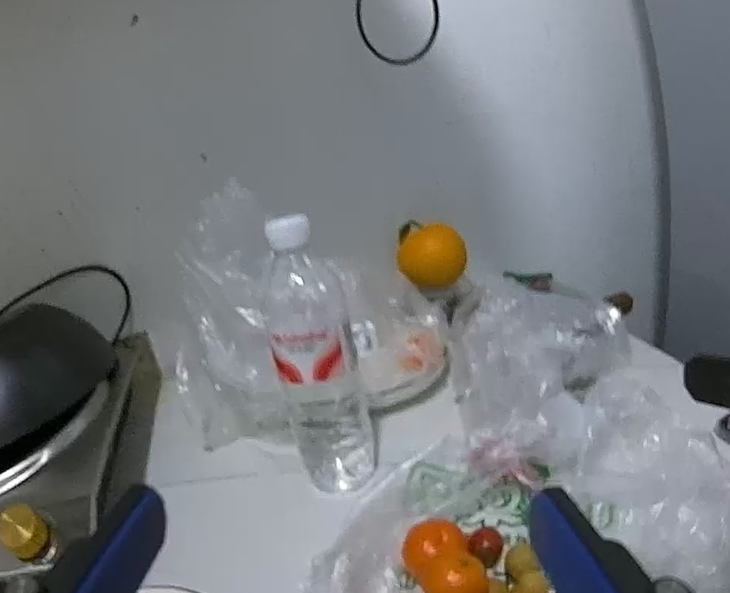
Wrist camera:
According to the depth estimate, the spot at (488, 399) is 35.2 centimeters from the camera.
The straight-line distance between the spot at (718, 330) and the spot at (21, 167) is 103.9 centimeters.
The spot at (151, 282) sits 63.7 centimeters from the camera.
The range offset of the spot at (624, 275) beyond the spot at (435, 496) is 54.5 centimeters.
